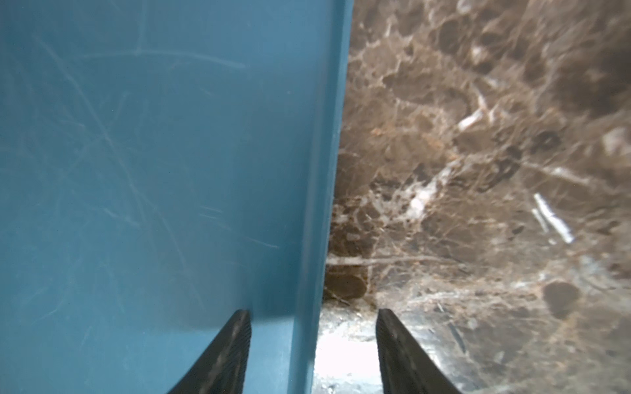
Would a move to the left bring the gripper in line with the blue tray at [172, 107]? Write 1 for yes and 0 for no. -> 1
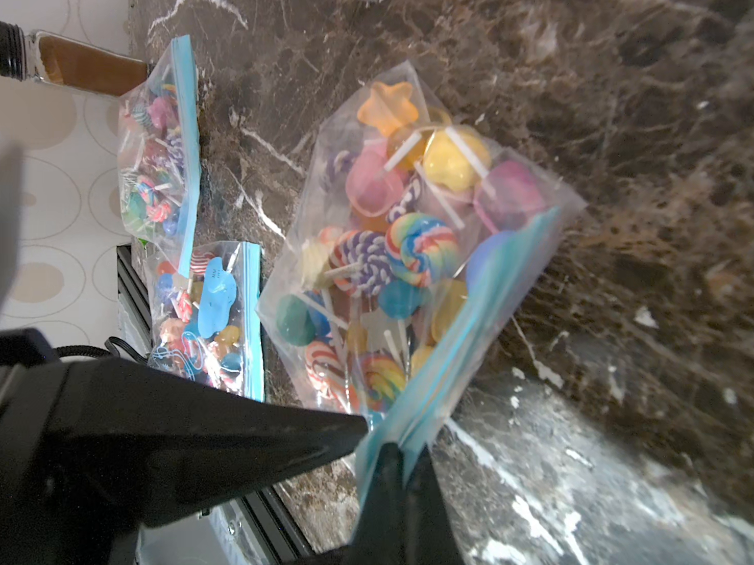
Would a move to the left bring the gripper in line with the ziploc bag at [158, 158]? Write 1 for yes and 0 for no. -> 1
